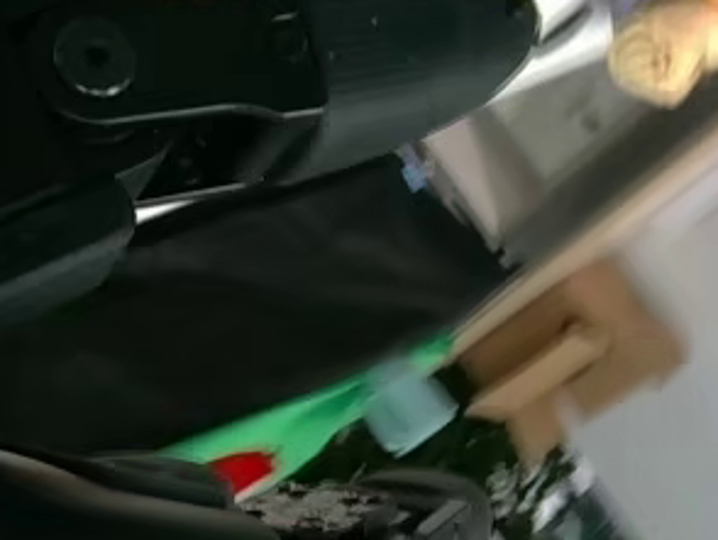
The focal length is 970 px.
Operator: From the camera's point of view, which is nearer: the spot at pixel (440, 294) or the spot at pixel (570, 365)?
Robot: the spot at pixel (440, 294)
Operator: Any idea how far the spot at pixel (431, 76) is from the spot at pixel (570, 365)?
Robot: 201.5 centimeters
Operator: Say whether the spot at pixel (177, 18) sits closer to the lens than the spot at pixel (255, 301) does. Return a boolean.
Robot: true
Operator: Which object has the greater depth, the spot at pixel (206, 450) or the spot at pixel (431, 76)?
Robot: the spot at pixel (206, 450)
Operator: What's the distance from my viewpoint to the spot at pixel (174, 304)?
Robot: 94.8 centimeters
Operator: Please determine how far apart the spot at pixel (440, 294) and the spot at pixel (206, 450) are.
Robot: 31.9 centimeters
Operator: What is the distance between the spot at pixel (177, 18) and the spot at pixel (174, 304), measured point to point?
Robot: 87.6 centimeters
